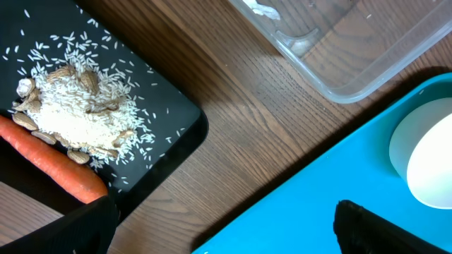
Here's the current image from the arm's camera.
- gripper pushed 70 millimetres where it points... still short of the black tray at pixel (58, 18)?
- Yes.
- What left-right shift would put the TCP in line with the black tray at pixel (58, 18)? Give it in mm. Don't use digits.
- Left by one hundred forty-seven millimetres.
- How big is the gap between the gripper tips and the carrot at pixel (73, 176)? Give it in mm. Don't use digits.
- Two hundred seventeen millimetres.
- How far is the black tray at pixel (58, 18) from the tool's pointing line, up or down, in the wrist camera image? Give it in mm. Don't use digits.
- Up by seventy millimetres.
